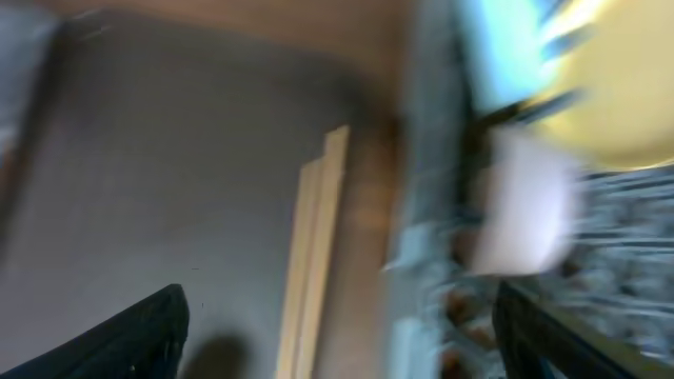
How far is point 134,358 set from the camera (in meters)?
0.07

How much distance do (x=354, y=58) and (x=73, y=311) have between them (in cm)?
34.8

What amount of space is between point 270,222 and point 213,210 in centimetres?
5.3

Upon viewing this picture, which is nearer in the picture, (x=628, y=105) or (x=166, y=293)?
(x=166, y=293)

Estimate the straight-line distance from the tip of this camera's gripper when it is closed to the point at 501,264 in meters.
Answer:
0.18

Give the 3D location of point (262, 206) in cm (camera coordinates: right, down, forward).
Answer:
(-6.6, 1.8, 32.0)

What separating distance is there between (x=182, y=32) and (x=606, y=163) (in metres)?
0.40

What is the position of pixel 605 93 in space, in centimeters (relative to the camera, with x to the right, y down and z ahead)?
(23.1, -8.1, 28.8)

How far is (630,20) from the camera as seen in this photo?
0.919 ft

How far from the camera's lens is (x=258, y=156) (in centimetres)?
32.7

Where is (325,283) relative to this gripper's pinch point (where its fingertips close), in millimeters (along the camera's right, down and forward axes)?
(-7, 53, 220)

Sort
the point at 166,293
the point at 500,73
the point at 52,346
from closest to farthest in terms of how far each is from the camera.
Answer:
the point at 166,293 → the point at 500,73 → the point at 52,346

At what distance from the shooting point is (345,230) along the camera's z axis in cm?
32.6

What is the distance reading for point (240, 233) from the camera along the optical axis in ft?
1.03

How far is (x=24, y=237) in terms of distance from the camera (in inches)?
11.47

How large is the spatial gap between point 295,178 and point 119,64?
202mm

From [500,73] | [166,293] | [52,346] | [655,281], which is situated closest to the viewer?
[166,293]

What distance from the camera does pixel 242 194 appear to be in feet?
1.05

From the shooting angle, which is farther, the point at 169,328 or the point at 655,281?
the point at 655,281

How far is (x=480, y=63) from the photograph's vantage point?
0.840 feet

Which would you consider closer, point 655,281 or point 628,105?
point 628,105

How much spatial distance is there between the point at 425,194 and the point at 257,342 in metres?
0.20

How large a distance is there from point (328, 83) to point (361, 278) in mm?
195

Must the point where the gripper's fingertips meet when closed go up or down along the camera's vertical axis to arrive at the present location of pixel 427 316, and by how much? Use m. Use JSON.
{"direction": "down", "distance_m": 0.051}

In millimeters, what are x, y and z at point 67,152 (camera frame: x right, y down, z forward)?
(-241, -33, 307)

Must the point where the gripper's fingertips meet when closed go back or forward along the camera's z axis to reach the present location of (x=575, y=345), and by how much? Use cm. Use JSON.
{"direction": "back", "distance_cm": 3.1}

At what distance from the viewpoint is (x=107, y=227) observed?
0.987 ft
